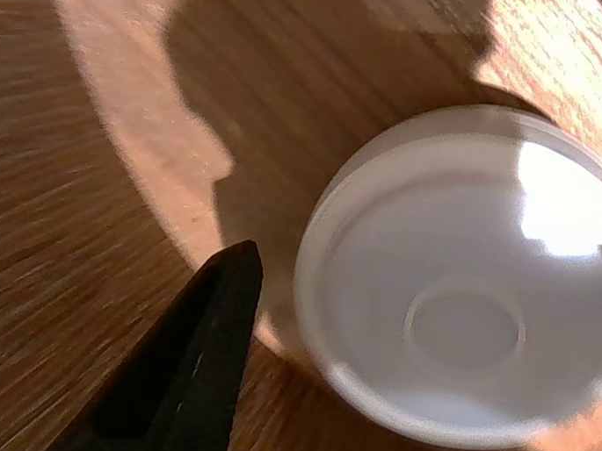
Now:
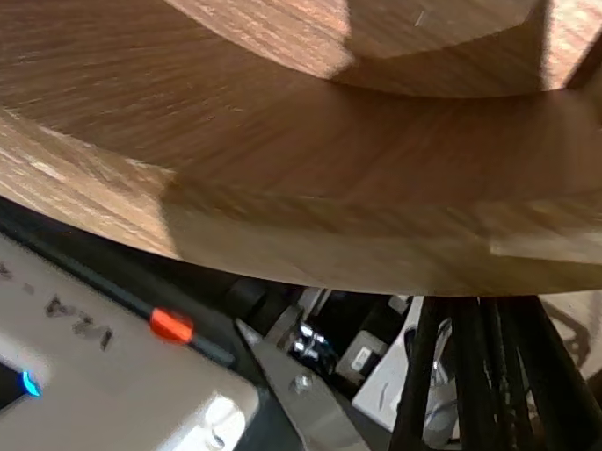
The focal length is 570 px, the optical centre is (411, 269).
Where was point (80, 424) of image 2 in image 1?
out of view
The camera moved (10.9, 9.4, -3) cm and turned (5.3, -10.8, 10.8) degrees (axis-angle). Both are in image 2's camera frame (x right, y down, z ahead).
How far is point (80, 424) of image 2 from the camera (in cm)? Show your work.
In image 1: out of view, so can't triangulate
Estimated depth ≈ 20.8 cm
